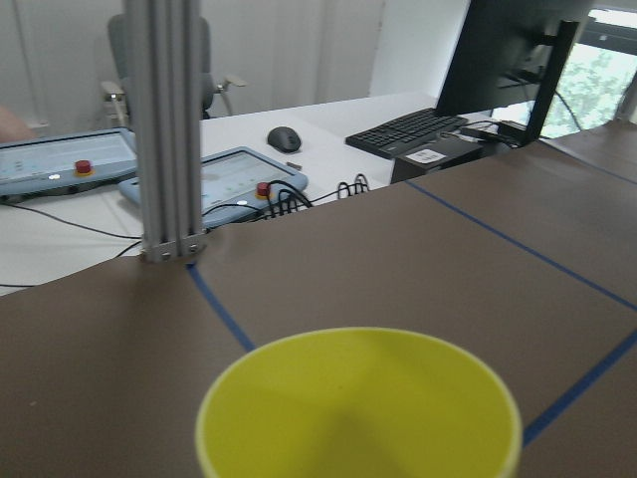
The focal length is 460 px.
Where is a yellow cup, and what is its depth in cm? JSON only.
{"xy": [365, 402], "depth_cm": 14.0}
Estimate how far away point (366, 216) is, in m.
0.659
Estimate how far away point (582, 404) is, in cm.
40.6
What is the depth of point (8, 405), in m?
0.361
